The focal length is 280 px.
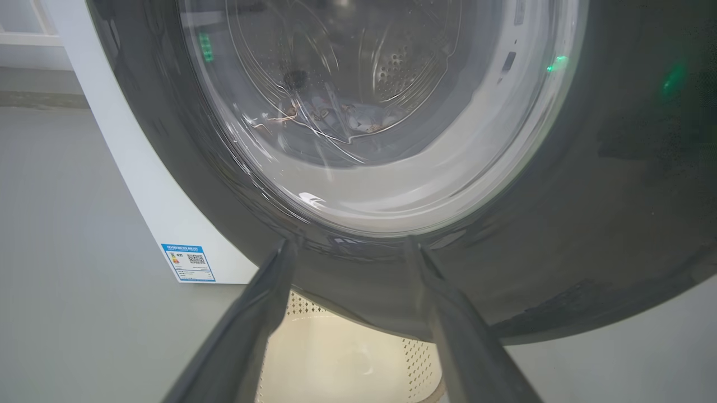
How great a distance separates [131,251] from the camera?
1.695ft

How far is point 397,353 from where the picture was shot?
433 millimetres

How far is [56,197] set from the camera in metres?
0.582

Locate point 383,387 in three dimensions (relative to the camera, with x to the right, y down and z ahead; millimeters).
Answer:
(34, 285, 397)

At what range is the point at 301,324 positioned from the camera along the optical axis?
0.471m

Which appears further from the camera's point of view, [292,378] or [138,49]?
[292,378]

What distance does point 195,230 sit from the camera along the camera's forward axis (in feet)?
1.330

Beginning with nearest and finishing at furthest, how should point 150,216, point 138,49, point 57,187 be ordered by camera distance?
point 138,49, point 150,216, point 57,187

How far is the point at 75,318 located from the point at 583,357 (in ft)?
2.869

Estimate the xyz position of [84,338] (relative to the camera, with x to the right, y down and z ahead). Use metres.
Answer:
(-0.419, 0.219, 0.387)

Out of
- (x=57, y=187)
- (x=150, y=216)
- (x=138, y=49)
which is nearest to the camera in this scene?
(x=138, y=49)

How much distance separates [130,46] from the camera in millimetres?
230

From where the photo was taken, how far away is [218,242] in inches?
16.72

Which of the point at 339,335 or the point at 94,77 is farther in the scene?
the point at 339,335

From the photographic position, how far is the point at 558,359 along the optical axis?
1.564 ft

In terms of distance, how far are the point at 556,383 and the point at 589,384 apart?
2.53 inches

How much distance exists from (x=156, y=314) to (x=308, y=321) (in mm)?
251

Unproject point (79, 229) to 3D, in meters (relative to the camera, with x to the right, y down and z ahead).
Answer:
(-0.575, 0.072, 0.529)

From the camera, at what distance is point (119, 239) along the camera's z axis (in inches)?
20.87

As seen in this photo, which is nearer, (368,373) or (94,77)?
(94,77)

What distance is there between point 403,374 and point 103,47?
20.51 inches

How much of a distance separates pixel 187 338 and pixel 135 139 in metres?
0.310

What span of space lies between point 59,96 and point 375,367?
48.86 inches
